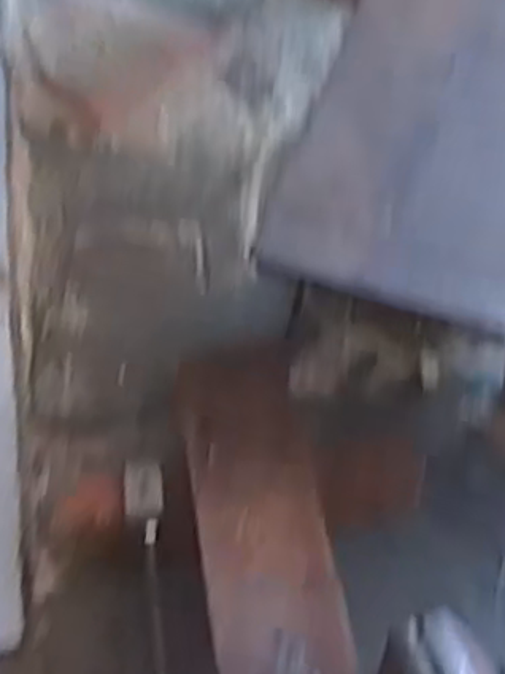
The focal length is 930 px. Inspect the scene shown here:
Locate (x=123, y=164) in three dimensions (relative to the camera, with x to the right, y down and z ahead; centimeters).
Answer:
(-12.9, -17.3, 91.1)

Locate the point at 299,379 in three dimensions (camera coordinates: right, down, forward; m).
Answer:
(0.038, 0.030, 0.784)

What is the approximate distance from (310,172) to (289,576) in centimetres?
24.5

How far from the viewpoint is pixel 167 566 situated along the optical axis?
644 mm

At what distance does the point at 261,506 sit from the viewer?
24.42 inches

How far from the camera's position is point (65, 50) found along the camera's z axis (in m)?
0.980

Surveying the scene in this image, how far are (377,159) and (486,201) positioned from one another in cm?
7.3

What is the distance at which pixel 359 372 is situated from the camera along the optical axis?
777 mm

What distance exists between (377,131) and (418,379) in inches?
9.82

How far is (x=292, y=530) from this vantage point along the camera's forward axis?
2.002ft

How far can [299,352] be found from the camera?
79.6 centimetres

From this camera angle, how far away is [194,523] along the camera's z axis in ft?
2.034

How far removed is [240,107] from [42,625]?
1.651ft

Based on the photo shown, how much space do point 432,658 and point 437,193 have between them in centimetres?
25.5

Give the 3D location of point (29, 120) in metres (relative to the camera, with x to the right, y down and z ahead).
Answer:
(-0.231, -0.225, 0.935)

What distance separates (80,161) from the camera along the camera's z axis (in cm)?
91.5

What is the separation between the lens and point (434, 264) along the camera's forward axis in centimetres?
54.8
